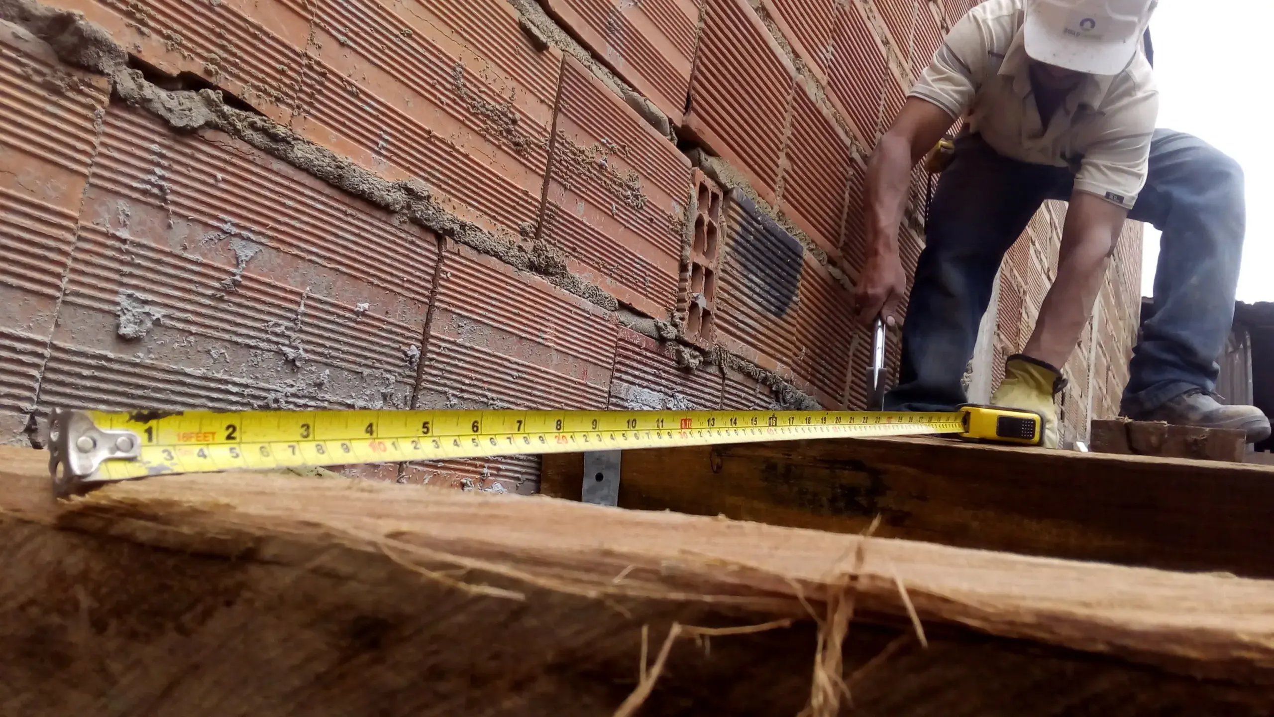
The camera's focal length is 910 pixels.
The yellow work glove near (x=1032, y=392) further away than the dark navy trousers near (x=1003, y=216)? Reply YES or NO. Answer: NO
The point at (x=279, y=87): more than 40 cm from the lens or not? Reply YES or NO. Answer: YES
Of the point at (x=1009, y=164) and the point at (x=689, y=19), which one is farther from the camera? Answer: the point at (x=1009, y=164)
